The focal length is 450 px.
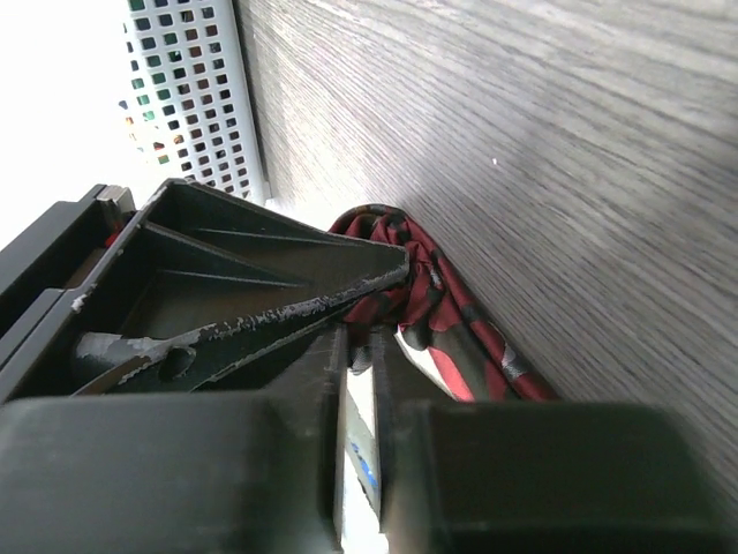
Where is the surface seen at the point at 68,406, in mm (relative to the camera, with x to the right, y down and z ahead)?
(-23, 10, 34)

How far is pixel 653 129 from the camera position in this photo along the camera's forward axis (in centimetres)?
7.3

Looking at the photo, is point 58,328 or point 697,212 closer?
point 697,212

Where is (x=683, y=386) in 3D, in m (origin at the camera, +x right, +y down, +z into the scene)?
(0.057, 0.020, 0.082)

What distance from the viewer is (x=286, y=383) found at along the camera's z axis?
90mm

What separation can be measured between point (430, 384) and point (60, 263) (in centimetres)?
9.8

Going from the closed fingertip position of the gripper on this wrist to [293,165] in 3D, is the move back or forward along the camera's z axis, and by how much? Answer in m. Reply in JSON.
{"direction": "forward", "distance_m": 0.144}

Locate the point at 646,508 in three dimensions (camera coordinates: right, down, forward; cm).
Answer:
(1.8, 1.5, 3.0)

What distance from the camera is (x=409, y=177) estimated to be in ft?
0.503

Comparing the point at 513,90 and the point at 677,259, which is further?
the point at 513,90

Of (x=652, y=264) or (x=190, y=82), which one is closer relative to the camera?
(x=652, y=264)

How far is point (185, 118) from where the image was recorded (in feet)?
1.015

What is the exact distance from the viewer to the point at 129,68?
0.273m

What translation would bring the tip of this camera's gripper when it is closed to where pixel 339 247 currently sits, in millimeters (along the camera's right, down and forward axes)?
(-8, -28, 1)

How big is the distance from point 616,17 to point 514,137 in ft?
0.105

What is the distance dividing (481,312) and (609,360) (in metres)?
0.043

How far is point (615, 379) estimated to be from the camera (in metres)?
0.096

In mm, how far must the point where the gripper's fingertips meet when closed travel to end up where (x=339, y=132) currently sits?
98

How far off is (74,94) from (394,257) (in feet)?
0.797

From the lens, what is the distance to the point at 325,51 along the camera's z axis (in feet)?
0.615

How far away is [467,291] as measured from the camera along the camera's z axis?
0.457ft

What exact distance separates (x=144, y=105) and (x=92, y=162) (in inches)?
2.04

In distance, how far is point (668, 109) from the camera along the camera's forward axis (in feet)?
0.228

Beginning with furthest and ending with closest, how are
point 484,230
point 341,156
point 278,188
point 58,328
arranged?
point 278,188 → point 341,156 → point 484,230 → point 58,328

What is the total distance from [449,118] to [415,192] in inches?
1.34

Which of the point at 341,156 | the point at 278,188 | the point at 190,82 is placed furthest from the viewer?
the point at 278,188

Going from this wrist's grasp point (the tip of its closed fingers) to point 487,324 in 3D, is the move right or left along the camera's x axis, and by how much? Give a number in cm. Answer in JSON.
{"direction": "right", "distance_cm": 3.7}
